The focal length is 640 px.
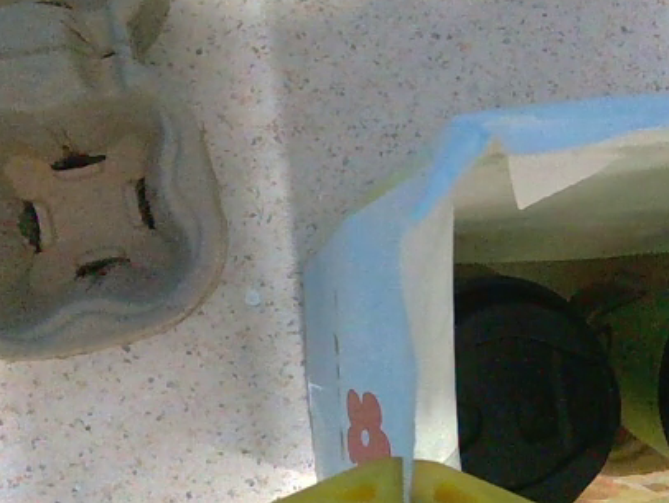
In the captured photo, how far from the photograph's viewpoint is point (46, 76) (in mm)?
240

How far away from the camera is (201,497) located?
0.316 m

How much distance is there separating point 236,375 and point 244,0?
0.187m

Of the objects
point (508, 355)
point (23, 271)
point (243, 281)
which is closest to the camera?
point (508, 355)

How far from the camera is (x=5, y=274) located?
25.7cm

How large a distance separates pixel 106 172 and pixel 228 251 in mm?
70

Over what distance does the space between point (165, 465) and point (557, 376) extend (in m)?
0.199

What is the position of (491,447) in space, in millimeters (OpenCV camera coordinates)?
(51, 63, 202)

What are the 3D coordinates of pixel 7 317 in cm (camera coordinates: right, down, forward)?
(-11.9, 2.4, 24.6)

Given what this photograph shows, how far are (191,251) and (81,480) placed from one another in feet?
0.470

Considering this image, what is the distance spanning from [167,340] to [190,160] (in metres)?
0.111

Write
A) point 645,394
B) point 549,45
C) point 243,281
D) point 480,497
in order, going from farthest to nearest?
point 549,45 > point 243,281 > point 645,394 > point 480,497

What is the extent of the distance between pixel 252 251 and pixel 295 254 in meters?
0.021

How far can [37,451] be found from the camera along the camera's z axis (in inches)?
12.17

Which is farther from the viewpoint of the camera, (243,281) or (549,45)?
(549,45)

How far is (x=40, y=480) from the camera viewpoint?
30.9 cm

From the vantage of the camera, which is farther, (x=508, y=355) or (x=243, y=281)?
(x=243, y=281)

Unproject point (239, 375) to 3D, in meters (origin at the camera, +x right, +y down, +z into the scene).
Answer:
(-0.046, 0.061, 0.321)

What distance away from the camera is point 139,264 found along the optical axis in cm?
27.7

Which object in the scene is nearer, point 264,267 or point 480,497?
point 480,497

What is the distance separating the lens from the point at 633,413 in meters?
0.240

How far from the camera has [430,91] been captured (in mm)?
337

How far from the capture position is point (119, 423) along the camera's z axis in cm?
31.4
